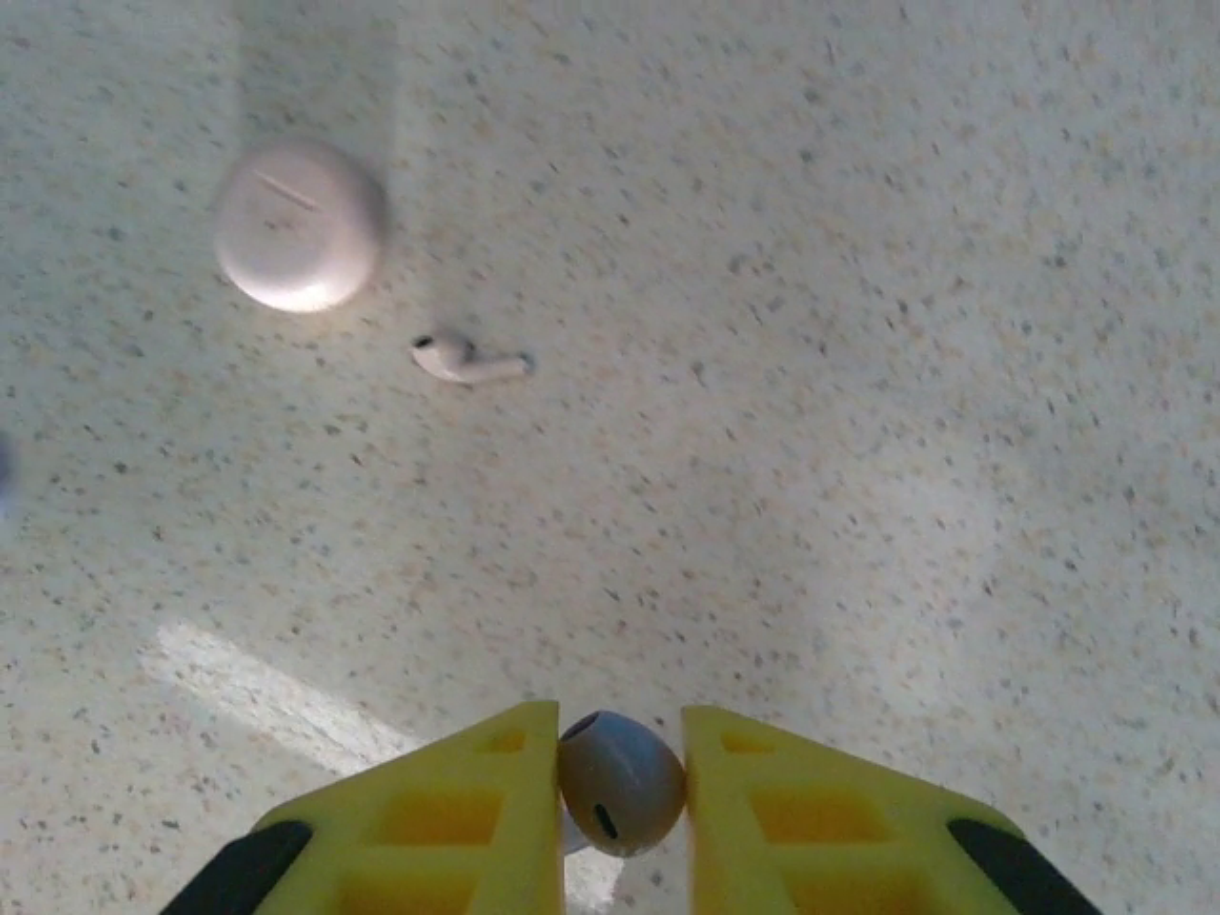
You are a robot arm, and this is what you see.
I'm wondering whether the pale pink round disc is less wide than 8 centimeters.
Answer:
Yes
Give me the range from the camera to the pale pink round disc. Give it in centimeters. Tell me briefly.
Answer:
Close to 20.5 centimeters.
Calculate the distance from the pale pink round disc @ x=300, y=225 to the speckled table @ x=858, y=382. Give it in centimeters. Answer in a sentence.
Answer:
I get 16.1 centimeters.
